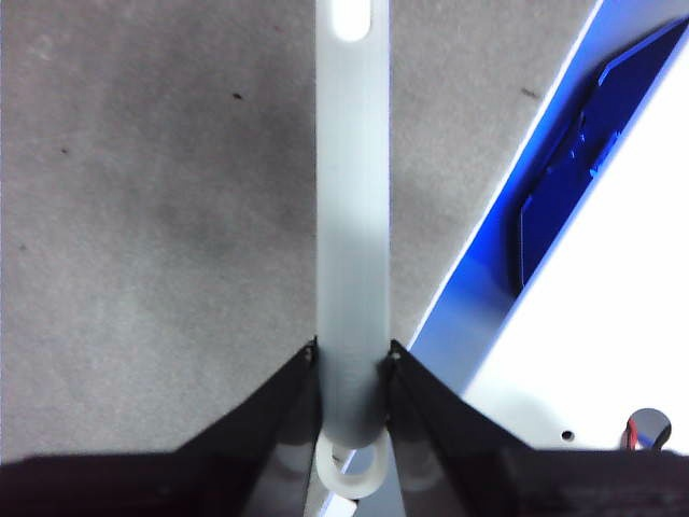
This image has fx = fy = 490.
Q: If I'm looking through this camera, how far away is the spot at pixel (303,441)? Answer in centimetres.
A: 10.8 cm.
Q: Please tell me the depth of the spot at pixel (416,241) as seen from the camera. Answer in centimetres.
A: 26.3 cm.
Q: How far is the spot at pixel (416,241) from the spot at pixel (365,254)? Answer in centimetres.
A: 15.6 cm.
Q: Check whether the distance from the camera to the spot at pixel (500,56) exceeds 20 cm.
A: Yes.
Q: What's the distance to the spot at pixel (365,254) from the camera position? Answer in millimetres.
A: 111 mm.
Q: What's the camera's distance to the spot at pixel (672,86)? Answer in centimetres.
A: 22.9 cm.
